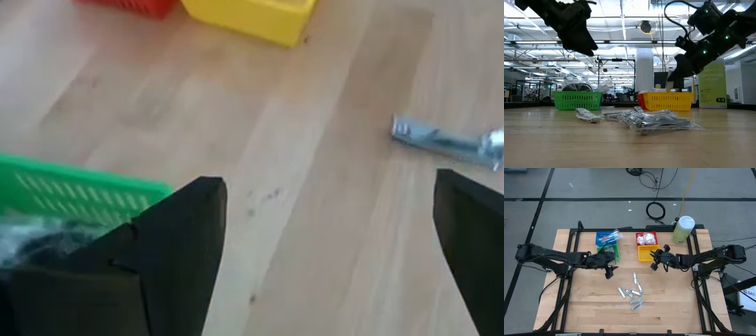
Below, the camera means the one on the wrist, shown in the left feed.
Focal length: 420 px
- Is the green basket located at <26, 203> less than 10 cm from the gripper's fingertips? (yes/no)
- No
